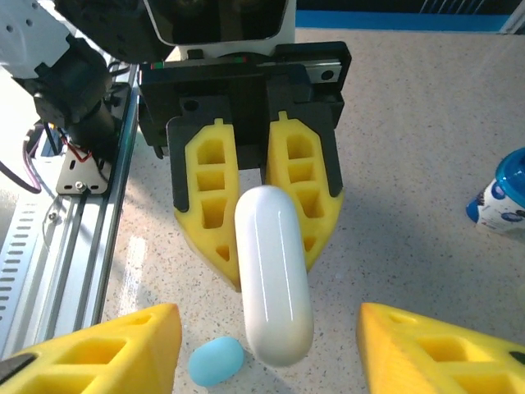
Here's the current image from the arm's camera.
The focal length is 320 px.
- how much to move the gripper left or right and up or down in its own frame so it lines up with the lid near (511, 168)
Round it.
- 28 centimeters right / 5 centimeters down
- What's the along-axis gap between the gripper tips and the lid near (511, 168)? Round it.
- approx. 27 centimeters
